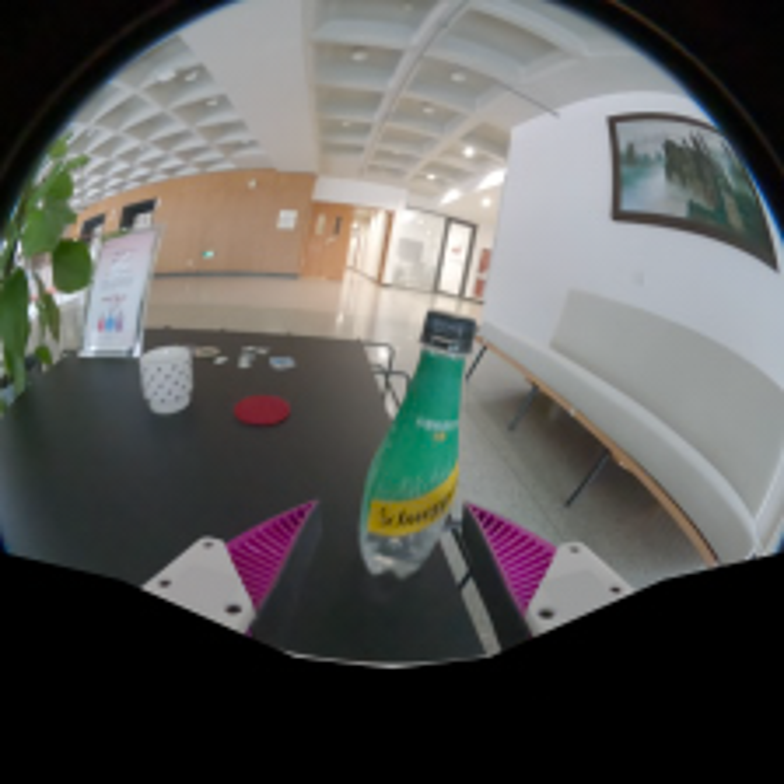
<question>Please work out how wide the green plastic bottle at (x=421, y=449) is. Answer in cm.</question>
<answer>4.7 centimeters</answer>
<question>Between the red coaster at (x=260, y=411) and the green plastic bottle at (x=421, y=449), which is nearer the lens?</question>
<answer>the green plastic bottle</answer>
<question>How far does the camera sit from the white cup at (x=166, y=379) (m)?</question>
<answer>0.350 meters</answer>
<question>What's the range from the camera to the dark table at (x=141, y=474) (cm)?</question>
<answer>25.2 centimeters</answer>
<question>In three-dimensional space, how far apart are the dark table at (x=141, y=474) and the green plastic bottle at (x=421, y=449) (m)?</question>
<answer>0.322 meters</answer>
